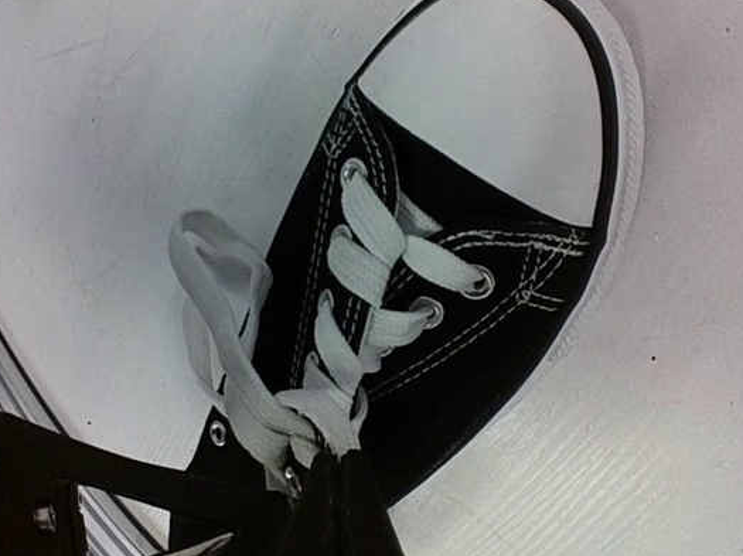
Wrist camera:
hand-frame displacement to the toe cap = 3 centimetres to the right; 7 centimetres up; 4 centimetres forward.
